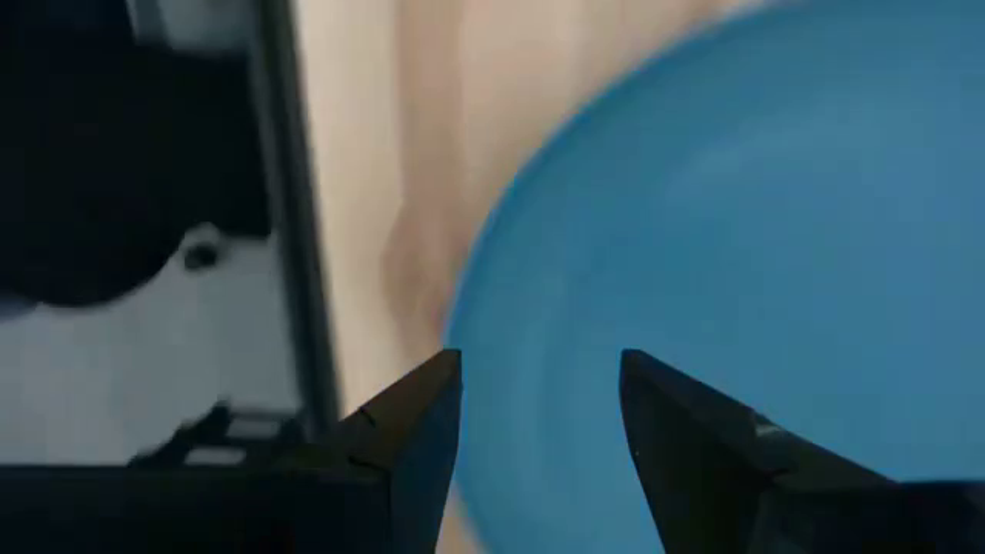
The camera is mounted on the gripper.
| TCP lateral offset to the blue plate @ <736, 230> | Right: 6.8 cm |
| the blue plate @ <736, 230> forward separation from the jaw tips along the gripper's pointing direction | 6.0 cm |
